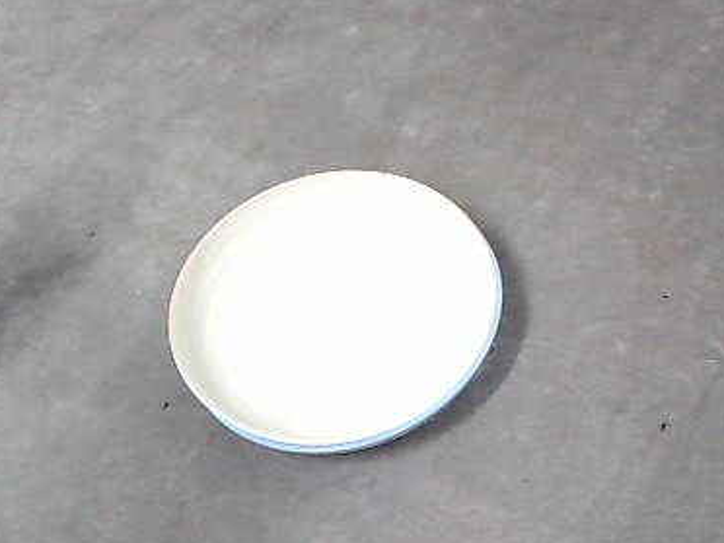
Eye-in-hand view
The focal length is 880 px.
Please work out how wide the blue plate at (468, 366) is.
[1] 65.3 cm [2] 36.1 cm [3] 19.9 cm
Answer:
[3]
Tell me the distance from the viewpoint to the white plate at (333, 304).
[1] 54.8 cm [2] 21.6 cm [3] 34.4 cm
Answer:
[1]
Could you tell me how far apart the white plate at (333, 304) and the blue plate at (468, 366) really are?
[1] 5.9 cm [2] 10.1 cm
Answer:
[2]
